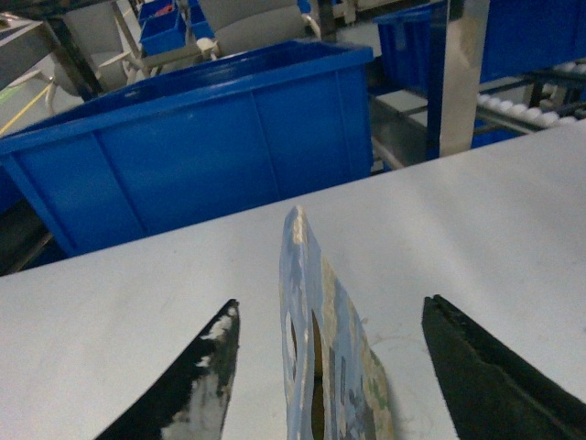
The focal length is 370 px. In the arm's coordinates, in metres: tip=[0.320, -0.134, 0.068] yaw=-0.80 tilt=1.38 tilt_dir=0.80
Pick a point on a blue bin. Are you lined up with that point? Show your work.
Blue bin: pixel (206, 141)
Going straight down, the gripper lands at: (364, 427)
Error right in the image ≈ -0.146 m
Error up in the image ≈ 0.345 m
Image right, in the arm's axes = (cos(yaw), sin(yaw)) = (cos(-0.80), sin(-0.80)) = (0.697, -0.717)
Image up, in the arm's axes = (-sin(yaw), cos(yaw)) = (0.717, 0.697)
Move = error right × image right + error up × image up = -0.146 × (0.697, -0.717) + 0.345 × (0.717, 0.697) = (0.146, 0.345) m
Goal = tip + move = (0.320, -0.134) + (0.146, 0.345) = (0.466, 0.211) m
Distance to move = √(0.146² + 0.345²) = 0.375 m
Lined up (within 0.02 m)? 0.375 ≥ 0.02, so no
